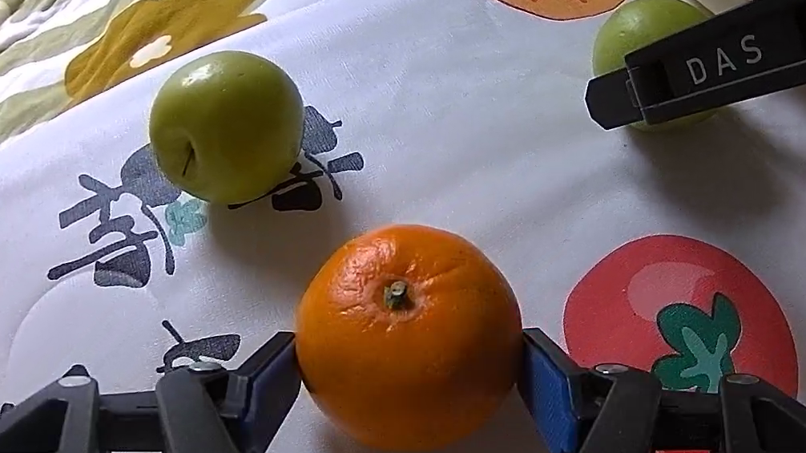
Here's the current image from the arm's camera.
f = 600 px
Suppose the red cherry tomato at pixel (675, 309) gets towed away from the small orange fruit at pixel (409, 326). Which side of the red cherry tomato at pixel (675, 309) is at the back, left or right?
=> left
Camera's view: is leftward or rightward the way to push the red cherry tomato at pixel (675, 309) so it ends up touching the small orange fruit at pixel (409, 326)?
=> leftward
